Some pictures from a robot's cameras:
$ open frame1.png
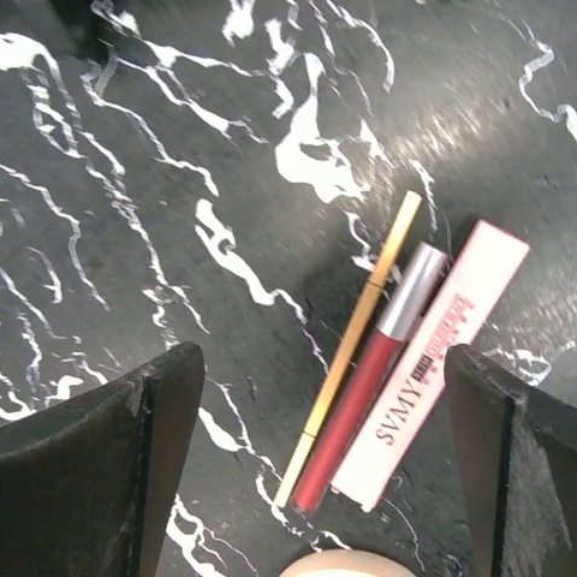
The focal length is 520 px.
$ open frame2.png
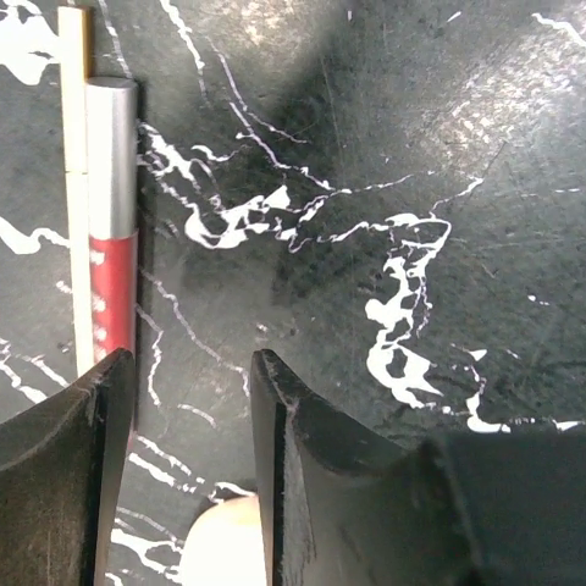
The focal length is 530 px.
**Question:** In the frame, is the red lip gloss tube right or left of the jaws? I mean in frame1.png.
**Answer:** Right.

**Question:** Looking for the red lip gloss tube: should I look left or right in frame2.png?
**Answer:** Left.

